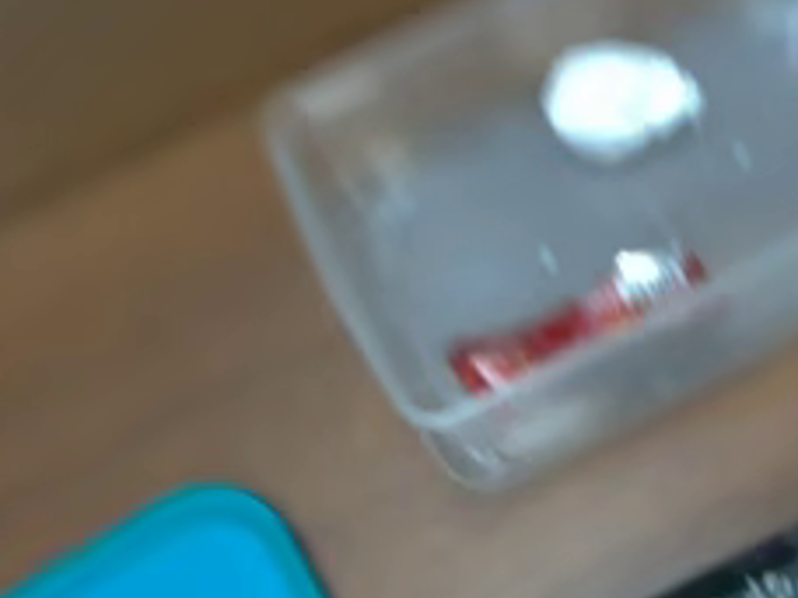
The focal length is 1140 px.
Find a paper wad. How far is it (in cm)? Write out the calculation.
Position in the image: (617, 96)
Edge pixels: (568, 145), (660, 53)
Size in pixels = sqrt((660 - 568)^2 + (145 - 53)^2) = 130 px
True size: about 7.1 cm
Depth = focal length * true size / size in pixels = 1140 * 7.1 / 130 = 62.3 cm
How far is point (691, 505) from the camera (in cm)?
54.8
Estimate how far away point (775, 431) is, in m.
0.557
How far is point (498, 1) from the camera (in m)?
0.564
